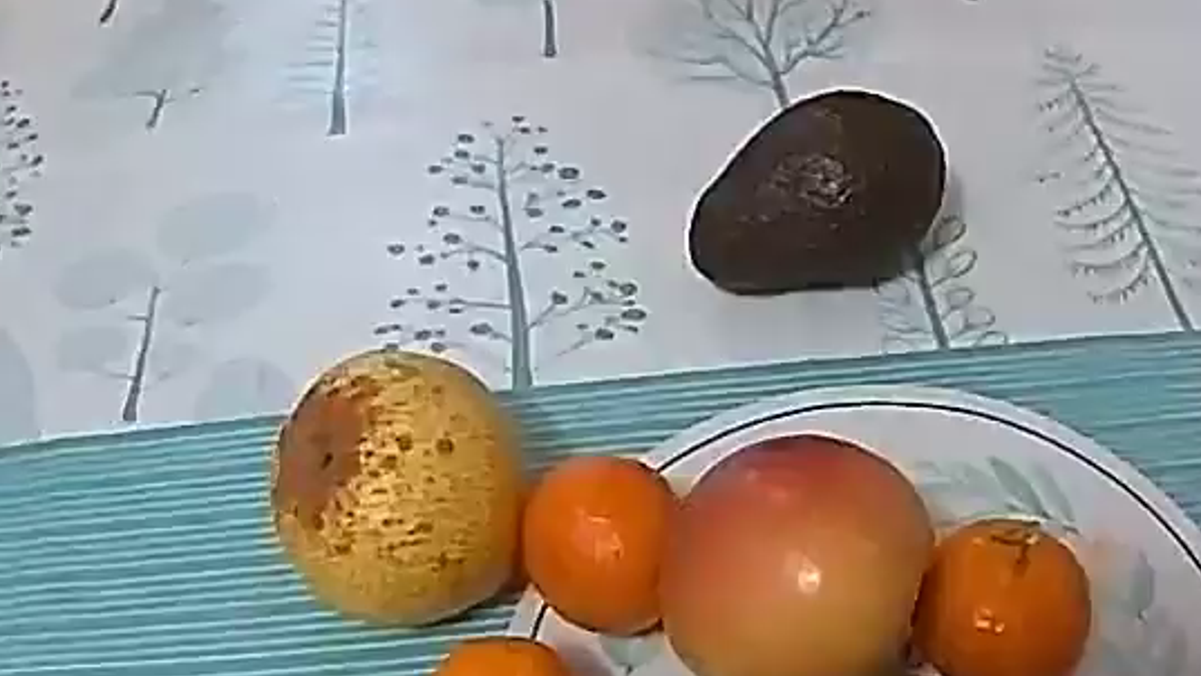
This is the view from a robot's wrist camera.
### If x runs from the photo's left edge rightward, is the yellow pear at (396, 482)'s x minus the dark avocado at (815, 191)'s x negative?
yes

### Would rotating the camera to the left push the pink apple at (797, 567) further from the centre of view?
yes

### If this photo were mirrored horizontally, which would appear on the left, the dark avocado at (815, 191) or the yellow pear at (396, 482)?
the dark avocado

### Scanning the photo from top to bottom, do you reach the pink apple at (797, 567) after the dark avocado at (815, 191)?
yes

